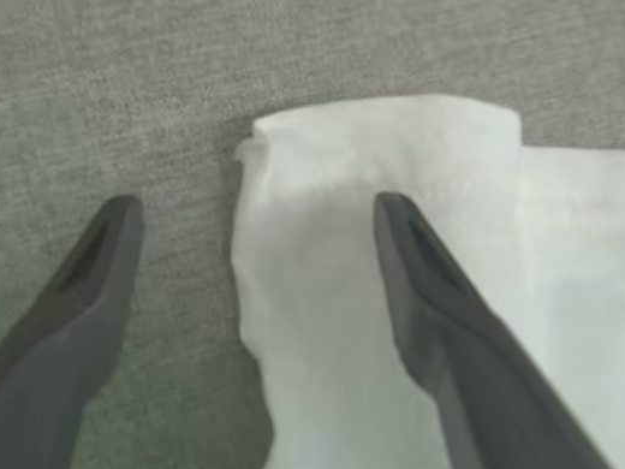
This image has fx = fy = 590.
Depth reading at the sleeve at x=584, y=239? Tell me briefly.
=> Maybe 13.2 cm.
Find the distance between the surface at x=287, y=352 and the camera. Answer in a sentence.
=> Its depth is about 11.2 cm.
Looking at this photo, what's the depth of the surface at x=398, y=95? Tell me briefly.
=> 11.2 cm, roughly.
Of the two, the surface at x=77, y=248 and the surface at x=433, y=167, which one is farther back? Tell me briefly.
=> The surface at x=433, y=167, I'd say.
Please report the distance between the lens and the surface at x=76, y=51. Tell me briefly.
=> 9.9 cm.
How far do you reckon the sleeve at x=584, y=239 is from the surface at x=271, y=288? Tell me briefly.
=> Estimated: 6.9 cm.
The surface at x=77, y=248 to the surface at x=76, y=51, how far? Answer in a sentence.
=> That's roughly 3.8 cm.
